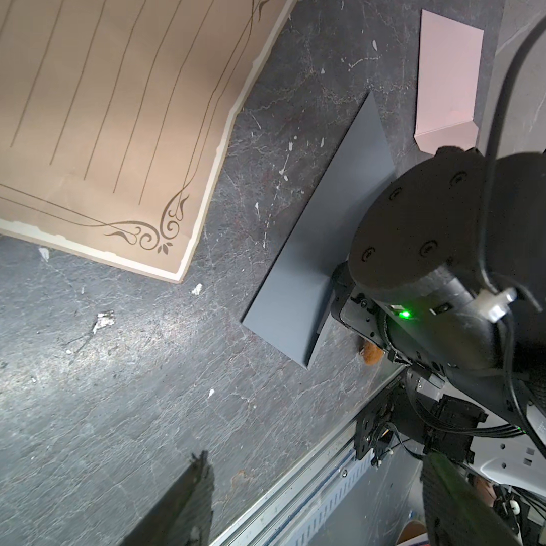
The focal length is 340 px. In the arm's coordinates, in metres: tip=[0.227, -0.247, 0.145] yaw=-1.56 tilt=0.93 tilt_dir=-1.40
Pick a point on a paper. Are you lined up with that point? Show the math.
Paper: pixel (39, 120)
Spot straight below the gripper: (109, 341)
Error right in the picture ≈ -0.009 m
Error up in the picture ≈ 0.094 m
Picture right, in the arm's axes = (cos(yaw), sin(yaw)) = (cos(-1.56), sin(-1.56)) = (0.011, -1.000)
Picture up, in the arm's axes = (-sin(yaw), cos(yaw)) = (1.000, 0.011)
Move = error right × picture right + error up × picture up = -0.009 × (0.011, -1.000) + 0.094 × (1.000, 0.011) = (0.094, 0.010) m
Target = tip + move = (0.227, -0.247) + (0.094, 0.010) = (0.321, -0.237) m
Distance to move = √(0.094² + 0.010²) = 0.095 m
Lined up (within 0.02 m)? 0.095 ≥ 0.02, so no
